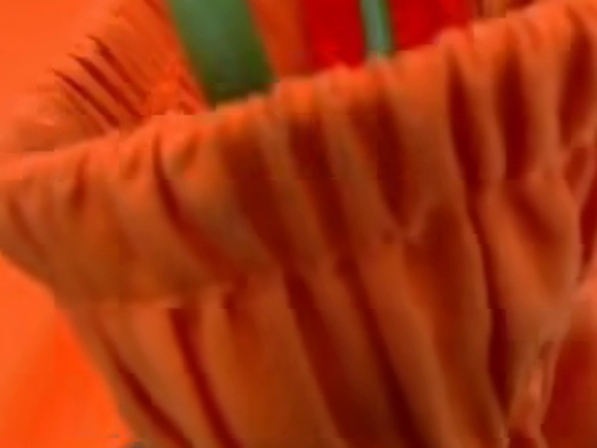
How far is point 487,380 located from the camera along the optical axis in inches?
2.33

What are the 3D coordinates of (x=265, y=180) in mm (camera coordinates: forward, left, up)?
(56, 2, 3)

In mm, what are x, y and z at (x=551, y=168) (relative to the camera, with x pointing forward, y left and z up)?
(57, -18, 4)

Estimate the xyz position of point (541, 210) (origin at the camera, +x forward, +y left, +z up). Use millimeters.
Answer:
(57, -18, 1)

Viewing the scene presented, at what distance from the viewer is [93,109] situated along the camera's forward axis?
75 millimetres

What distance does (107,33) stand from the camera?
79 millimetres

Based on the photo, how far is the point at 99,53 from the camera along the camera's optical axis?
78 millimetres

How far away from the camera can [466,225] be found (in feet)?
0.185

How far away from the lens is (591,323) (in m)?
0.063

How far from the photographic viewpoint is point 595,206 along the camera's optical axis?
0.060 metres

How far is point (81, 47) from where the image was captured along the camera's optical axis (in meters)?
0.078

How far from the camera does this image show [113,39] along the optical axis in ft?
0.259
